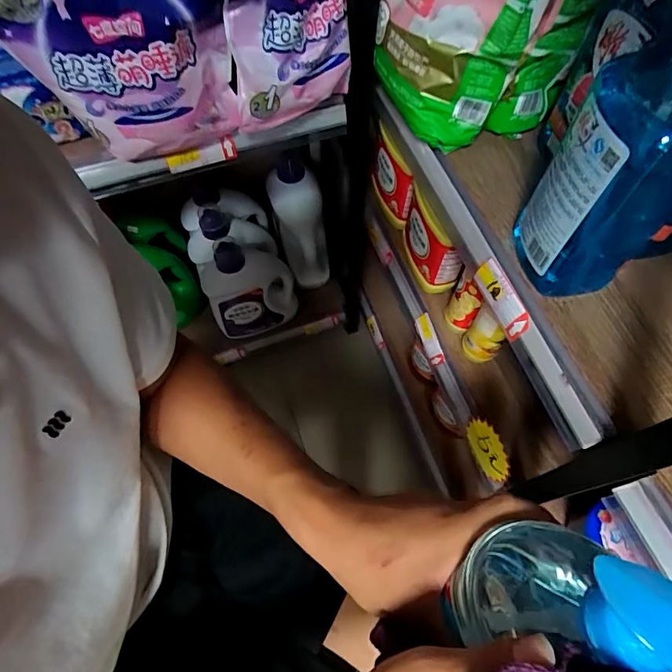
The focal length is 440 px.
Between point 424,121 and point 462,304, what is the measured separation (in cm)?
27.7

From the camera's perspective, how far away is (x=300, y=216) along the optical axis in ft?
3.309

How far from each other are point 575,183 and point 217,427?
14.25 inches

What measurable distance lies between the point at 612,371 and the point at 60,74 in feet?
2.124

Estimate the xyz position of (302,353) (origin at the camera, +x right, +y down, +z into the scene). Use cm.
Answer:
(-9.6, 5.1, 128.0)

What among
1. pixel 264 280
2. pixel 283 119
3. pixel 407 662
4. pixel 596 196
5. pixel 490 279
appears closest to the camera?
pixel 407 662

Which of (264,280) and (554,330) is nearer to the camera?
(554,330)

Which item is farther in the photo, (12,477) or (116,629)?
(116,629)

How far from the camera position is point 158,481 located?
1.318ft

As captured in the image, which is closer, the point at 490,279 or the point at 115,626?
the point at 115,626

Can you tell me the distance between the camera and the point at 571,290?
1.537ft

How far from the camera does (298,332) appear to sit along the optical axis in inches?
46.40

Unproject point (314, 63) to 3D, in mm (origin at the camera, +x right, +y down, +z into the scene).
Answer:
(-26, -326, 531)

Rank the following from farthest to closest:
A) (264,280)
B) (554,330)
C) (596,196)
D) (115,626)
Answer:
(264,280) > (554,330) > (596,196) > (115,626)

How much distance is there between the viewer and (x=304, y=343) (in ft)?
4.163

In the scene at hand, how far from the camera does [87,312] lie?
0.253 metres

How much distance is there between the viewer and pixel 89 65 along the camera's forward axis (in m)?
0.465

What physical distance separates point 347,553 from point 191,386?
0.597ft

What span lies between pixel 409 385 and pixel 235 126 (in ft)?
2.486

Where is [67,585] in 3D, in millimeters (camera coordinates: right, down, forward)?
(-183, 170, 303)

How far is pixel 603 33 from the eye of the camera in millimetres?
435

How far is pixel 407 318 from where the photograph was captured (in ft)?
3.534

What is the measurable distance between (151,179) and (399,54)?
1.214 feet
